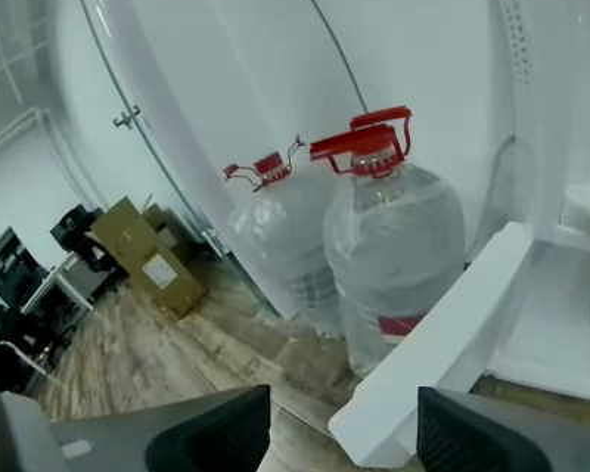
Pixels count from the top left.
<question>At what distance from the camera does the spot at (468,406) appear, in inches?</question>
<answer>about 1.7 inches</answer>
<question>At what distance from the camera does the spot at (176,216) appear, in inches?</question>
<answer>about 71.3 inches</answer>
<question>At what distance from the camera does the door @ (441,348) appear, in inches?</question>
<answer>about 5.1 inches</answer>
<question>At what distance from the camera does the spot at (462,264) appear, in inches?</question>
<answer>about 11.7 inches</answer>
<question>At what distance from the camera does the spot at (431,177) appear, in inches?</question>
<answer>about 10.7 inches</answer>
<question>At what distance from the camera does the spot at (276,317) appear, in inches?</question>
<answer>about 32.5 inches</answer>
